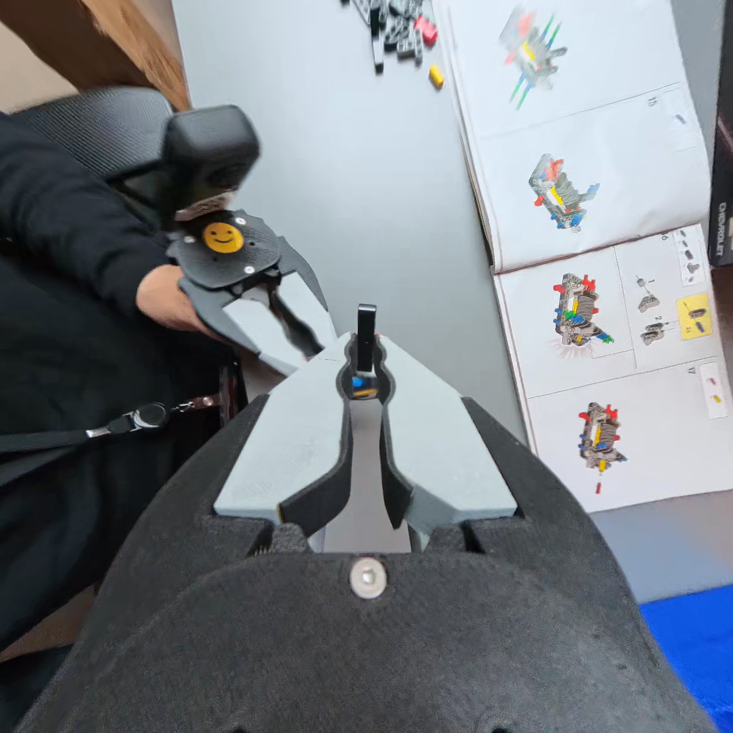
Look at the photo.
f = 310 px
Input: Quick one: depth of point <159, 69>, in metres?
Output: 0.854 metres
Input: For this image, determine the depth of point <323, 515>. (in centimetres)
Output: 7.1 centimetres
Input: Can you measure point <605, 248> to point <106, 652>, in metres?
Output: 0.395 metres
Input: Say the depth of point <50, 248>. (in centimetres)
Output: 27.3 centimetres
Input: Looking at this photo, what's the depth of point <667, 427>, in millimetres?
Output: 306 millimetres
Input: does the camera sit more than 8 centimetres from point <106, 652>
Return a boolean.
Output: false
